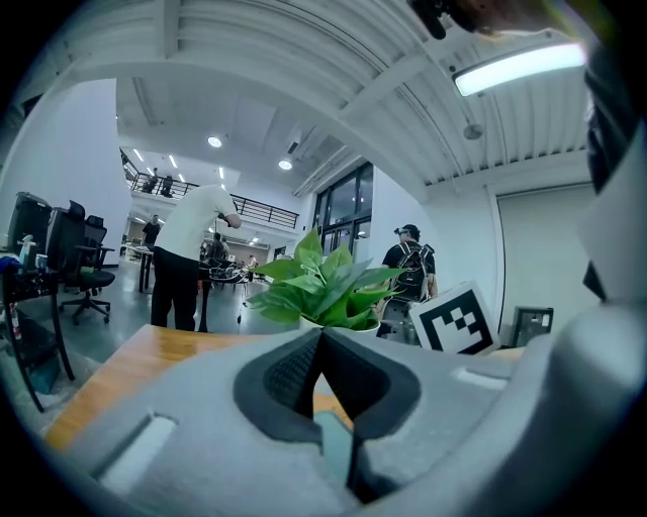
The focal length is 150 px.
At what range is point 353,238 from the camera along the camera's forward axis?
4297 mm

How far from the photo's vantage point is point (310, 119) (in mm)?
1202

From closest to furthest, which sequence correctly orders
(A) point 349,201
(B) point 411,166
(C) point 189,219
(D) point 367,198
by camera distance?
(C) point 189,219 → (B) point 411,166 → (D) point 367,198 → (A) point 349,201

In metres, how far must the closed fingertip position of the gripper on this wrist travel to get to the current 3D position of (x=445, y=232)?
2.726

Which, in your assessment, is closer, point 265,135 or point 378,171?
point 378,171

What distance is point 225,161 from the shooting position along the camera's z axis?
518.3cm

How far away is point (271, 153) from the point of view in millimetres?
5292

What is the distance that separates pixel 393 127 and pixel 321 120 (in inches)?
32.17

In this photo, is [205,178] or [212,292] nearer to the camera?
[212,292]

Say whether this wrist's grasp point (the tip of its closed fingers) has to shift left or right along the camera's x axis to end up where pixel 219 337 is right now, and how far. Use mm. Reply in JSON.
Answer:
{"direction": "left", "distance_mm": 585}

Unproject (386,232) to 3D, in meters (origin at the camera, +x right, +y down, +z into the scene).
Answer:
(1.304, -0.463, 2.981)

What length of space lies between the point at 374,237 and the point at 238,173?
632.0cm

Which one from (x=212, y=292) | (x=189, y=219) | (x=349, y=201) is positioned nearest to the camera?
(x=189, y=219)

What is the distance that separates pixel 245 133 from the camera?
13.862 feet

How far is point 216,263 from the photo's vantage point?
1273mm

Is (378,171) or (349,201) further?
(349,201)

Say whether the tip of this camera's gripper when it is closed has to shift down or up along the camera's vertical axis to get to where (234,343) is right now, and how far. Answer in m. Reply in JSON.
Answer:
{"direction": "down", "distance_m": 0.423}

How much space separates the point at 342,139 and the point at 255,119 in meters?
4.532

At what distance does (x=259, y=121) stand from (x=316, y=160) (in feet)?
8.184

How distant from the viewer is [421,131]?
4.201 feet

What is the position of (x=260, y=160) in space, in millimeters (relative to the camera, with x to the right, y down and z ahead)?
(-2631, -4000, 5518)

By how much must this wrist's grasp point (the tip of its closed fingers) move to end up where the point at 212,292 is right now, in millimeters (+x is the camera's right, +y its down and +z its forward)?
(-2793, 888, 3195)

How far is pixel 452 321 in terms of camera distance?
0.097 meters

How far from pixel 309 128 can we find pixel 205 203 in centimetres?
470.2

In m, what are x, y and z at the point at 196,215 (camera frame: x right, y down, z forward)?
(-0.859, -0.270, 0.844)

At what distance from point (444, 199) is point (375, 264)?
5.779 ft

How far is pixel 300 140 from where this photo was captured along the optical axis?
14.367 feet
